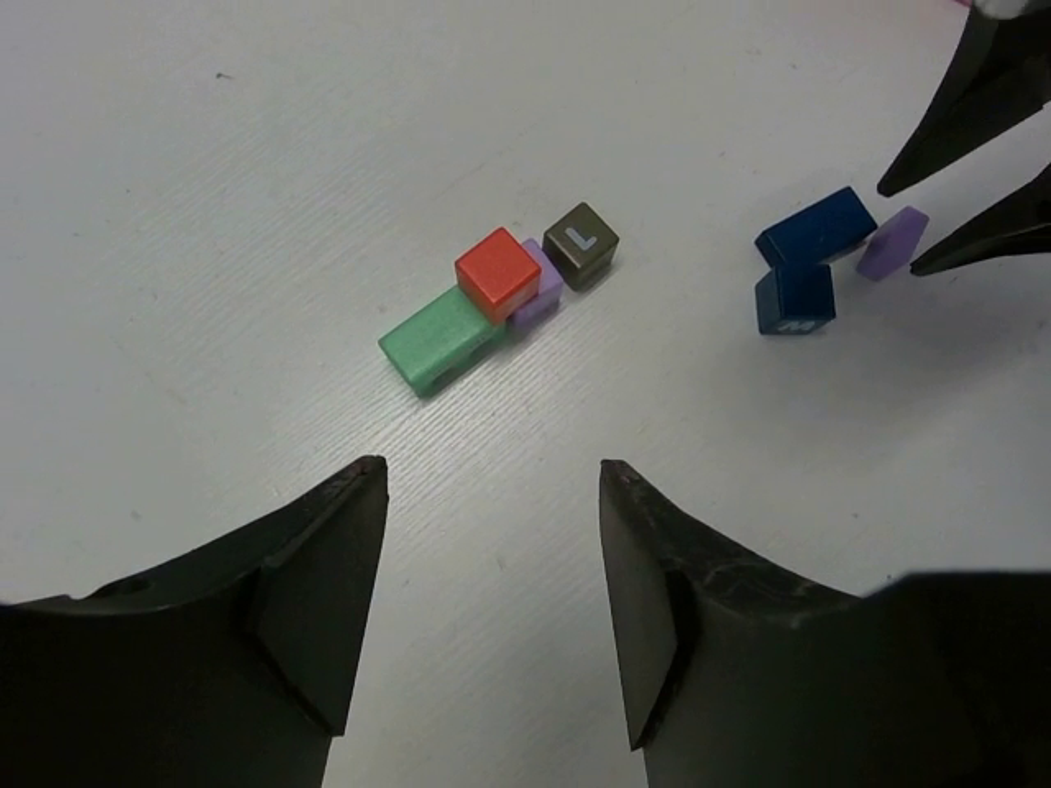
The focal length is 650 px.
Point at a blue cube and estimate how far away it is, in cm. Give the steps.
Location: (793, 296)
Edges: (756, 301), (833, 298)
Span in pixels = √((833 − 756)² + (301 − 298)²) = 77 px
True span ≈ 3.9 cm
Distance = focal length × true span / span in pixels = 650 × 3.9 / 77 = 32.9 cm
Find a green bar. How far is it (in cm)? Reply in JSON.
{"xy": [439, 343], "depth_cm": 32.2}
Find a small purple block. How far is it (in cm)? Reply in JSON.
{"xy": [892, 247], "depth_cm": 33.7}
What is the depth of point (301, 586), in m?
0.09
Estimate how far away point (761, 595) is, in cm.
7.2
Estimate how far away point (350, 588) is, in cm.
11.8
